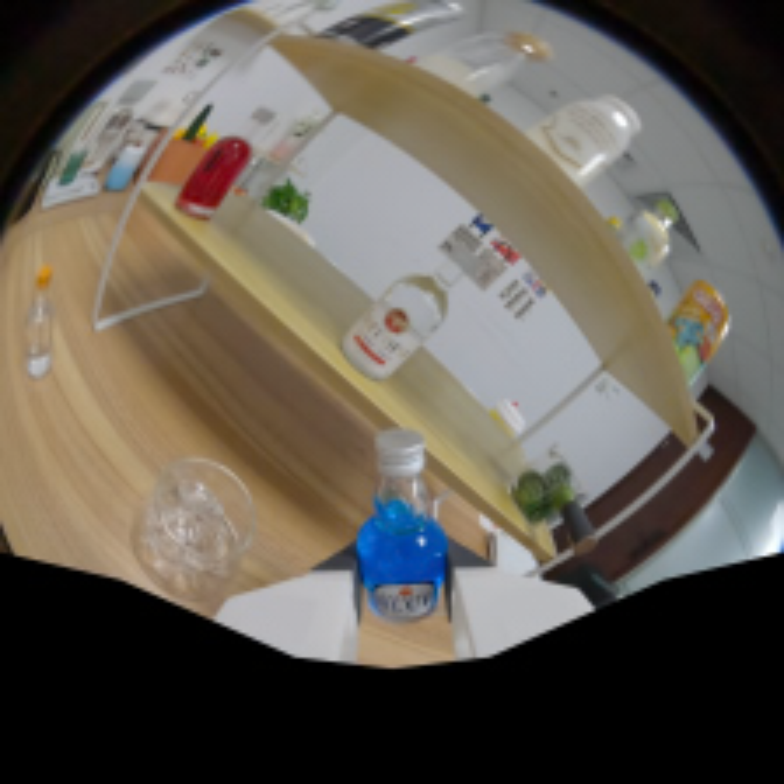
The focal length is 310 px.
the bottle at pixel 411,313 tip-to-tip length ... 84mm
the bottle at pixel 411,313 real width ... 35mm
